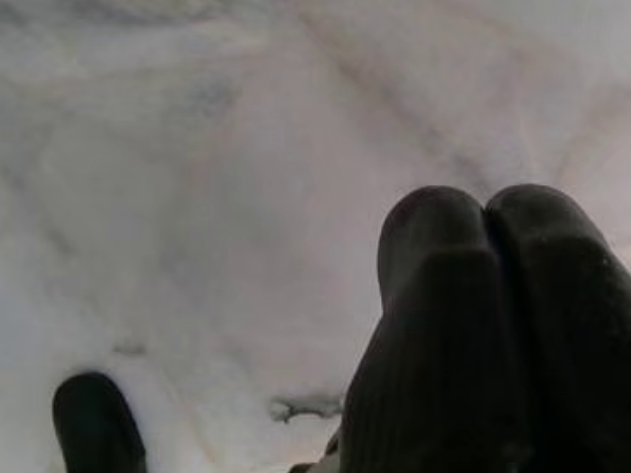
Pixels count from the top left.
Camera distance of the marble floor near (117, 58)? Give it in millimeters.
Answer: 703 mm.
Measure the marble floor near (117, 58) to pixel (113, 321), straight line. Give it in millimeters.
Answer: 254 mm.
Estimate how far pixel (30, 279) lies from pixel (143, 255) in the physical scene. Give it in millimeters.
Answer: 116 mm.
